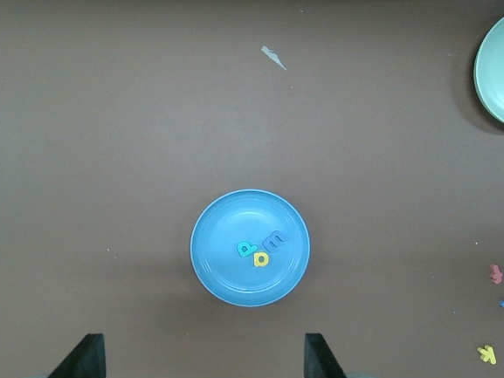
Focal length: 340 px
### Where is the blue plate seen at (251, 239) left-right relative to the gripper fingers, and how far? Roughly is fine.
0.05 meters to the right.

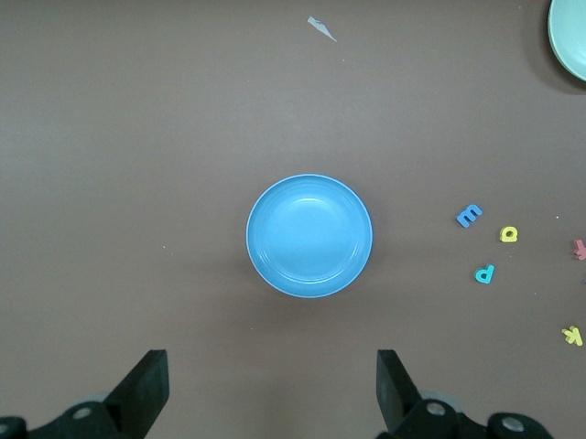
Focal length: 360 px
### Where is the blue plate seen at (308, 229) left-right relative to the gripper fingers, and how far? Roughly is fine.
0.03 meters to the right.

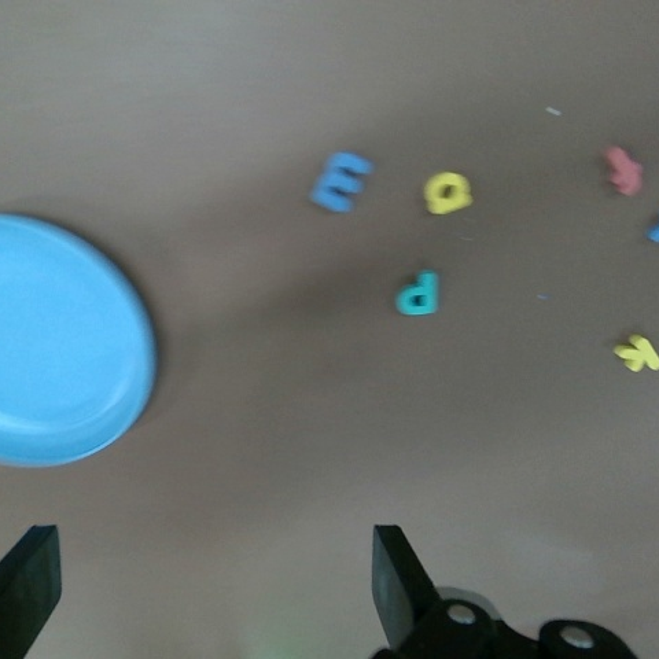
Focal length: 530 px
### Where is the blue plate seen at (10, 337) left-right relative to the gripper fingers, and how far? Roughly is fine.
0.17 meters to the left.

